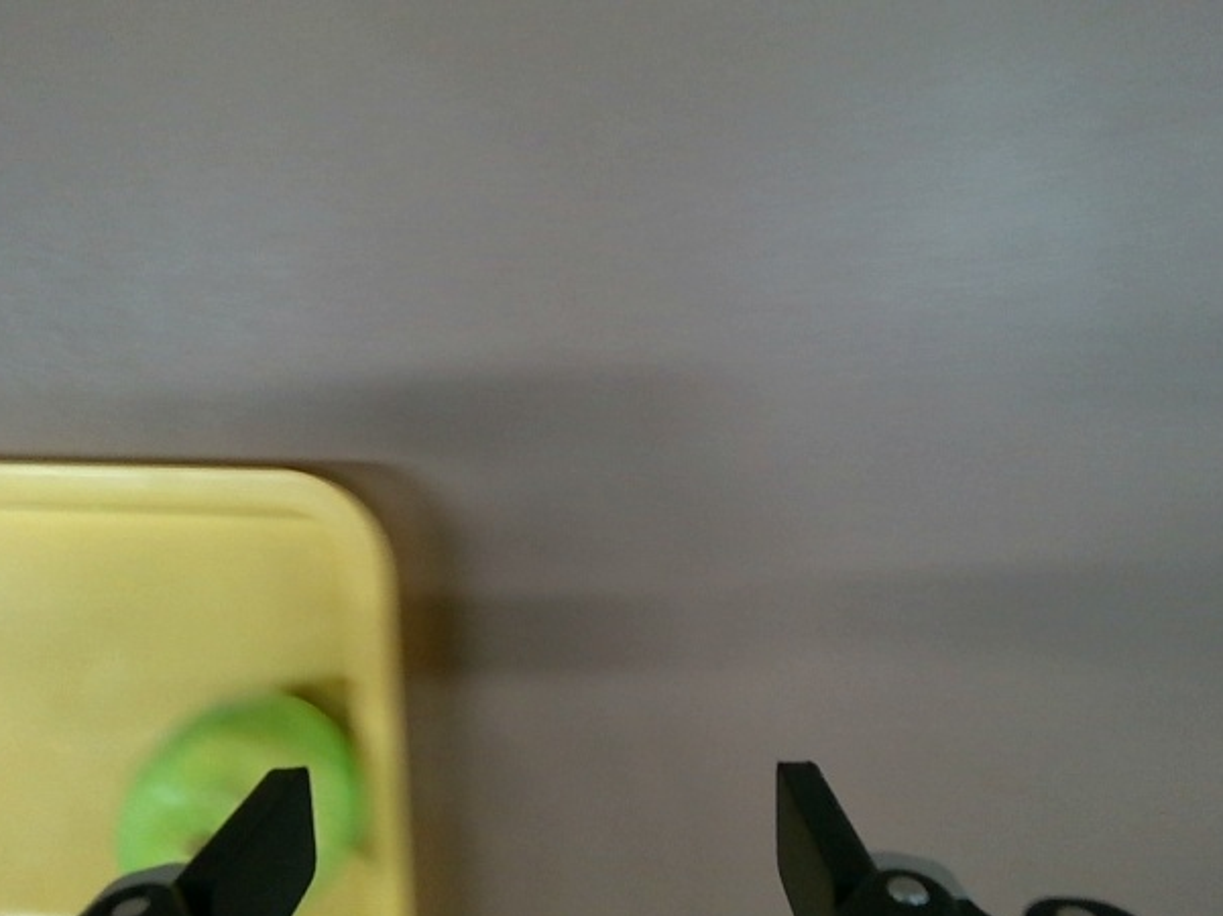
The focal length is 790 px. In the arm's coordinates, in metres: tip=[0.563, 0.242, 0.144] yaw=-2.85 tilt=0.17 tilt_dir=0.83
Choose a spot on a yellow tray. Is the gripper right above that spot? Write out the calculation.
Yellow tray: at (119, 599)
Where the gripper would land: (617, 574)
Gap right in the picture: about -0.207 m
Gap up in the picture: about -0.014 m
Picture right, in the arm's axes = (cos(yaw), sin(yaw)) = (cos(-2.85), sin(-2.85)) = (-0.958, -0.287)
Picture up, in the arm's axes = (-sin(yaw), cos(yaw)) = (0.287, -0.958)
Move = gap right * picture right + gap up * picture up = -0.207 * (-0.958, -0.287) + (-0.014) * (0.287, -0.958) = (0.194, 0.073) m
New position = tip + move = (0.563, 0.242) + (0.194, 0.073) = (0.757, 0.315) m
Length of the move = sqrt(0.194^2 + 0.073^2) = 0.207 m
Lined up (within 0.02 m)? 0.207 >= 0.02, so no
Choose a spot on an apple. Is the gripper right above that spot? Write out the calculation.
Apple: at (188, 788)
Where the gripper would land: (617, 574)
Gap right in the picture: about -0.141 m
Gap up in the picture: about -0.059 m
Picture right, in the arm's axes = (cos(yaw), sin(yaw)) = (cos(-2.85), sin(-2.85)) = (-0.958, -0.287)
Picture up, in the arm's axes = (-sin(yaw), cos(yaw)) = (0.287, -0.958)
Move = gap right * picture right + gap up * picture up = -0.141 * (-0.958, -0.287) + (-0.059) * (0.287, -0.958) = (0.118, 0.097) m
New position = tip + move = (0.563, 0.242) + (0.118, 0.097) = (0.681, 0.339) m
Length of the move = sqrt(0.118^2 + 0.097^2) = 0.153 m
Lined up (within 0.02 m)? 0.153 >= 0.02, so no
